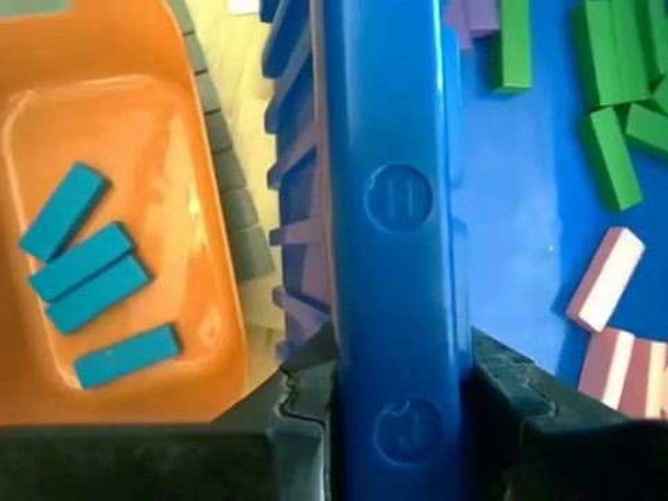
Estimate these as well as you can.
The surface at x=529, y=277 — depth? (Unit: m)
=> It's about 0.329 metres away.
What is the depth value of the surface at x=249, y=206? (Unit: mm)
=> Approximately 369 millimetres.
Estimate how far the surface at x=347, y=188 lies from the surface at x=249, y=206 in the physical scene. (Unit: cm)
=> 30.5 centimetres
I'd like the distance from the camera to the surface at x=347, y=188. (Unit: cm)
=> Roughly 7.3 centimetres from the viewpoint.
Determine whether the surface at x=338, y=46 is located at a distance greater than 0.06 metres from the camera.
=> Yes
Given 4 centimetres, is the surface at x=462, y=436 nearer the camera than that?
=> No
